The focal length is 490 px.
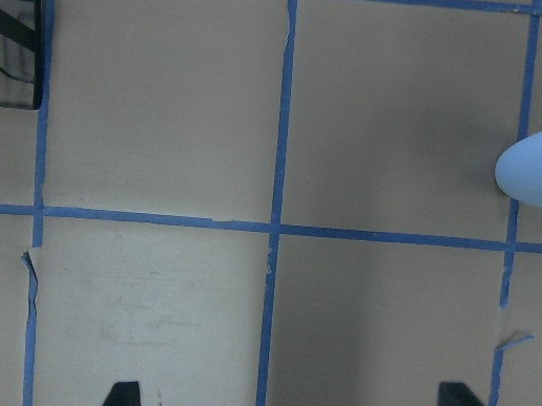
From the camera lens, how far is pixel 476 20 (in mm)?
502

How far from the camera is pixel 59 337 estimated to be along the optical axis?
1.607ft

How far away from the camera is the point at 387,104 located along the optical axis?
0.500 metres

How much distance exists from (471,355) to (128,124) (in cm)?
42.4

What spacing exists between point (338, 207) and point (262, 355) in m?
0.172

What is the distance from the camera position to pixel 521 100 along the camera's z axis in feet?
1.660

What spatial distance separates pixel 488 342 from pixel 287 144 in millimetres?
292

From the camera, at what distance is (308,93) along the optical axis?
1.627 ft

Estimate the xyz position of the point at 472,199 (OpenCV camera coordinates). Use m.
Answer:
(0.204, -0.003, 0.506)

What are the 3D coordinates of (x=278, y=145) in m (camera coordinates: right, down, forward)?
(0.008, -0.058, 0.496)

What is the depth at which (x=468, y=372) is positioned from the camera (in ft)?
1.673

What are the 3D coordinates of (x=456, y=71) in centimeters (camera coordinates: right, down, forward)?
(18.5, -13.1, 50.2)

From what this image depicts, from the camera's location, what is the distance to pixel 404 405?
1.665ft

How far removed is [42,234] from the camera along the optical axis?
487mm

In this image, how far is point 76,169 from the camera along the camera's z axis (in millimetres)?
487

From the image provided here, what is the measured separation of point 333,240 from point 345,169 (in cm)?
7.4

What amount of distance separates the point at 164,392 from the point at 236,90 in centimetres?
32.0

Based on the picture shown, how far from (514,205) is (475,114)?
10.0 cm
